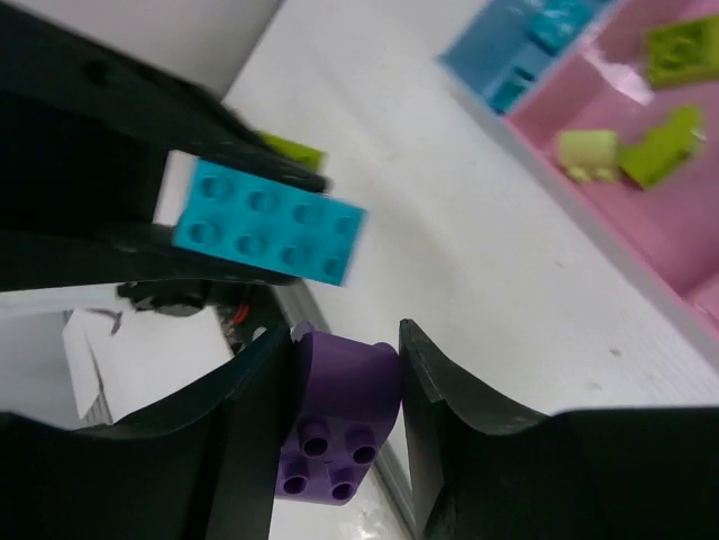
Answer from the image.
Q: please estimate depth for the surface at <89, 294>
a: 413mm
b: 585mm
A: a: 413mm
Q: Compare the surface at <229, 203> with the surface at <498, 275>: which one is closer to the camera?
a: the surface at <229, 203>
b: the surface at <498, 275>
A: a: the surface at <229, 203>
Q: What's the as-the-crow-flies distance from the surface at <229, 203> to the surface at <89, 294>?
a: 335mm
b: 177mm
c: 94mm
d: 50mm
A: a: 335mm
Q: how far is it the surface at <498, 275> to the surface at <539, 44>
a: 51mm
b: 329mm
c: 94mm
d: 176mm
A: d: 176mm
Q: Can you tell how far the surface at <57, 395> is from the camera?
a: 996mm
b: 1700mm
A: a: 996mm
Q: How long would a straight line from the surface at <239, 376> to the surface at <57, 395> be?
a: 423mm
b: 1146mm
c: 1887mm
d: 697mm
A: b: 1146mm
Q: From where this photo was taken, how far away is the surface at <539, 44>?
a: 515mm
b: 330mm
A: b: 330mm
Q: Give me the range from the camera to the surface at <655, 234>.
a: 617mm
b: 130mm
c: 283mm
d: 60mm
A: c: 283mm
